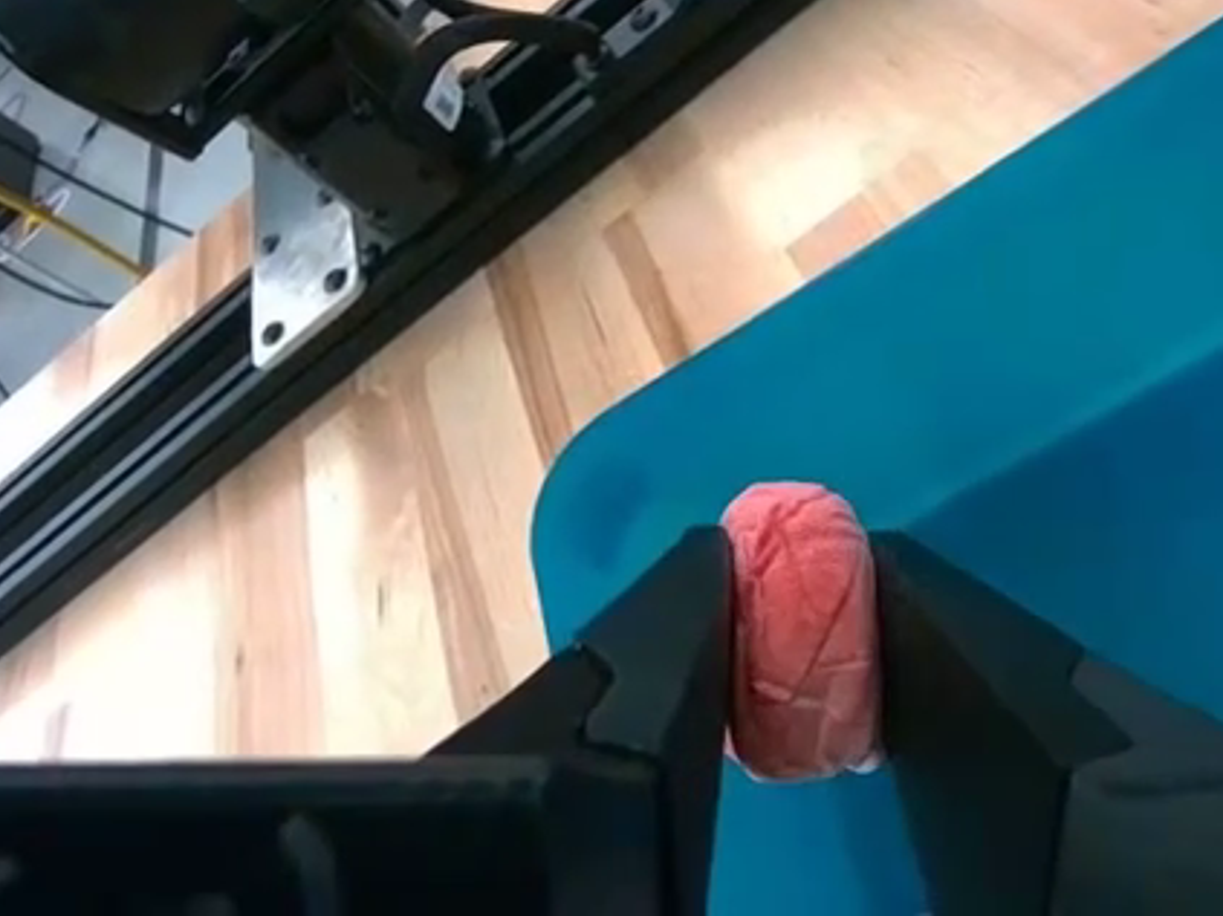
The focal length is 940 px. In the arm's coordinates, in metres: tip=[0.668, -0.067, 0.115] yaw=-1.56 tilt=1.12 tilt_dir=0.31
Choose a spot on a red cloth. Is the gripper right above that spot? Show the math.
Red cloth: at (805, 657)
Where the gripper would land: (800, 568)
Gap right in the image ≈ 0.004 m
Gap up in the image ≈ -0.015 m
Image right, in the arm's axes = (cos(yaw), sin(yaw)) = (cos(-1.56), sin(-1.56)) = (0.011, -1.000)
Image up, in the arm's axes = (-sin(yaw), cos(yaw)) = (1.000, 0.011)
Move = gap right · image right + gap up · image up = 0.004 · (0.011, -1.000) + (-0.015) · (1.000, 0.011) = (-0.015, -0.004) m
Target = tip + move = (0.668, -0.067) + (-0.015, -0.004) = (0.653, -0.071) m
Distance to move = √((-0.015)² + (-0.004)²) = 0.016 m
Lined up (within 0.02 m)? 0.016 < 0.02, so yes
